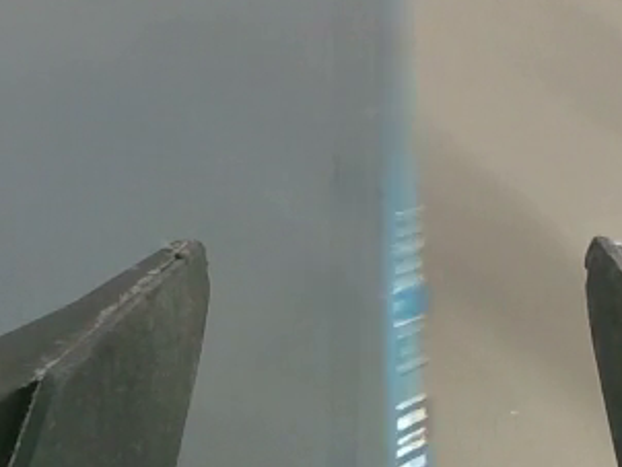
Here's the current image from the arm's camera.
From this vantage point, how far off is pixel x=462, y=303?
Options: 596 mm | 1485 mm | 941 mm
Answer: 596 mm
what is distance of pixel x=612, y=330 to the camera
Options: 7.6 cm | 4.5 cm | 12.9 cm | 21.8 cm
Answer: 12.9 cm
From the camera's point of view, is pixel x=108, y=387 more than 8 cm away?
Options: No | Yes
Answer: Yes
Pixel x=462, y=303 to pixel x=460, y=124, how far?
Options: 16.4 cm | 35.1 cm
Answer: 16.4 cm
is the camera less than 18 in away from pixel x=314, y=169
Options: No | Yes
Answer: Yes
